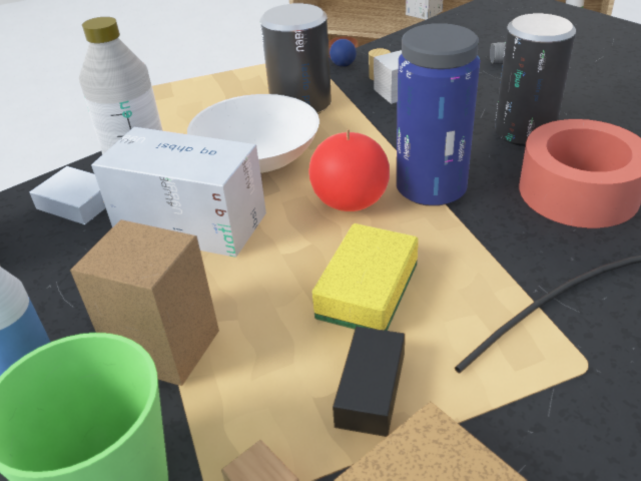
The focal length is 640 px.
1. For this image, determine the depth of the box at column 70, row 195.
619 mm.
2. Estimate the distance that separates the bottle at column 115, row 84 and the sponge at column 366, row 279.
296 mm.
3. what's the real distance the box at column 70, row 195 to the can at column 533, row 74
462 mm.
4. Which is closer to the camera if you compare the sponge at column 366, row 279 and the surface at column 94, row 189?
The sponge at column 366, row 279.
5. Please compare the can at column 533, row 74 and the surface at column 60, row 129 and say which is nearer to the camera.
The can at column 533, row 74.
6. distance from the surface at column 8, row 430 to the surface at column 299, row 337?
205 mm.
7. the depth at the bottle at column 115, row 84?
590 mm.
